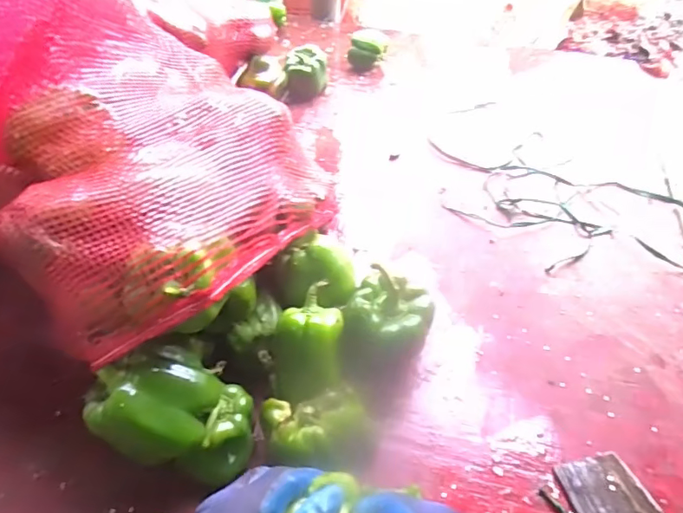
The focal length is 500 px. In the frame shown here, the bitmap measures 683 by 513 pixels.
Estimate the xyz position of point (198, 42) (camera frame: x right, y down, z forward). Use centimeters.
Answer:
(-21.7, -32.3, 76.4)

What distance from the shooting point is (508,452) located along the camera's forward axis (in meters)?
0.505

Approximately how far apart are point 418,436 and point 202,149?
0.347 meters

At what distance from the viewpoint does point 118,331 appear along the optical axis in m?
0.388

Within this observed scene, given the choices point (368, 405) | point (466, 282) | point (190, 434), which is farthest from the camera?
point (466, 282)

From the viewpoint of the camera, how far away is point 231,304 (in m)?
0.517

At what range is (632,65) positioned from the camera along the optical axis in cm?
170.2

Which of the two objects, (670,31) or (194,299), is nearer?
(194,299)

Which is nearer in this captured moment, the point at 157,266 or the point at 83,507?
the point at 157,266

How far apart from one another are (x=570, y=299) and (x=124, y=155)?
0.537 meters

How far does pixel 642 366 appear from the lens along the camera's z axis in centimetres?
57.6

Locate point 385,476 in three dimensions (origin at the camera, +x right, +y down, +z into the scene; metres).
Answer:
(0.041, 0.206, 0.473)

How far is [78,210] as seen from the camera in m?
0.389

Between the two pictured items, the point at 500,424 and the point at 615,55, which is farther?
the point at 615,55

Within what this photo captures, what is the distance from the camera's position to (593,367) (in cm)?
57.2

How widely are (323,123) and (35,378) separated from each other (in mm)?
603

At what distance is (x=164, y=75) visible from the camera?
1.774ft

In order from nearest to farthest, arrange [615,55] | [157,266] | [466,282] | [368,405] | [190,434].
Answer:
1. [157,266]
2. [190,434]
3. [368,405]
4. [466,282]
5. [615,55]

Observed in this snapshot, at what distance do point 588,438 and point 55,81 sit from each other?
607mm

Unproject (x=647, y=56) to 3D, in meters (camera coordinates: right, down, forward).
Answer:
(1.053, -0.688, 1.739)

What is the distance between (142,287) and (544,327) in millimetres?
460

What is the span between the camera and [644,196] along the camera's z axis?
76.5cm

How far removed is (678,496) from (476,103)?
703 millimetres
